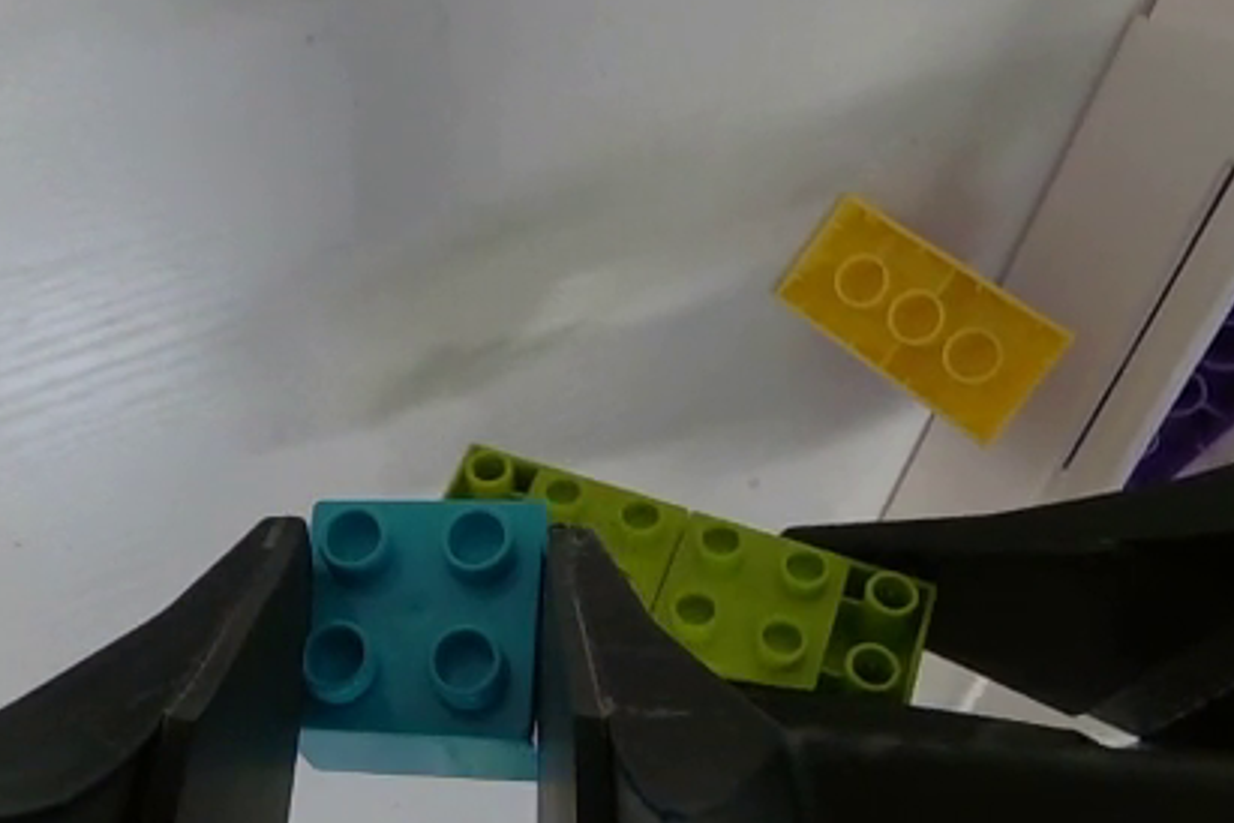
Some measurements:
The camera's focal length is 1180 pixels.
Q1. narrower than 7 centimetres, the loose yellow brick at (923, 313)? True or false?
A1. True

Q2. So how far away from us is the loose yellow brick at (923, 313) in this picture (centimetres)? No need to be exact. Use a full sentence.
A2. The depth of the loose yellow brick at (923, 313) is 28 centimetres.

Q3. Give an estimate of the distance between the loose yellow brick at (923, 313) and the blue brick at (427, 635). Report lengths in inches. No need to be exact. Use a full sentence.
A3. The actual distance between the loose yellow brick at (923, 313) and the blue brick at (427, 635) is close to 7 inches.

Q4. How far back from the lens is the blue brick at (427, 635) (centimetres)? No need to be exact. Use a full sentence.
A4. The blue brick at (427, 635) has a depth from the camera of 15 centimetres.

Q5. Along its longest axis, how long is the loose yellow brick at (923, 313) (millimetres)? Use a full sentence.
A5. In real life, the loose yellow brick at (923, 313) is about 65 millimetres long.

